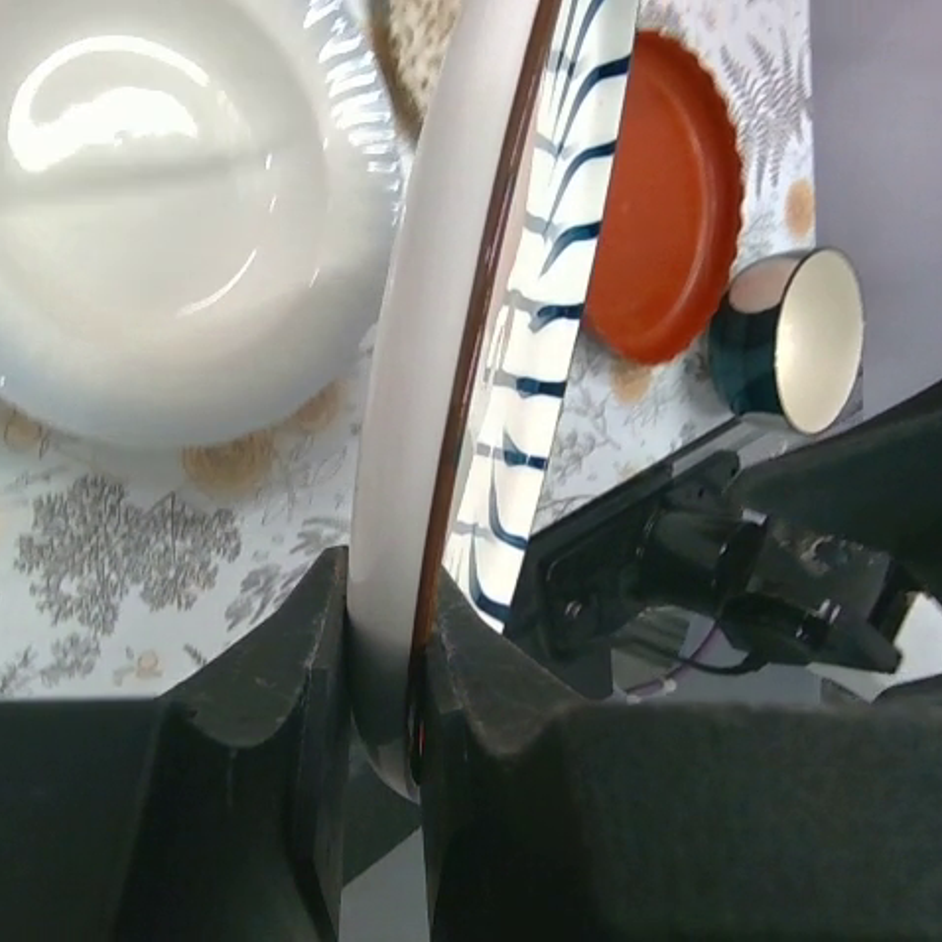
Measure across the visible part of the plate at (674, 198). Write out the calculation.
True size ≈ 16.7 cm
Opposite edges: (646, 364), (700, 65)
Size in pixels = sqrt((700 - 646)^2 + (364 - 65)^2) = 304 px
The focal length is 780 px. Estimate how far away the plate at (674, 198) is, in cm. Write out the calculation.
Distance from the camera = focal length * true size / size in pixels = 780 * 16.7 / 304 = 42.8 cm
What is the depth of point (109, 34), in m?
0.257
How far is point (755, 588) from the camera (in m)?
0.388
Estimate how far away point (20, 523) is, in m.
0.268
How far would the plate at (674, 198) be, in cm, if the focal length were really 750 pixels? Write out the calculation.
Distance from the camera = focal length * true size / size in pixels = 750 * 16.7 / 304 = 41.2 cm
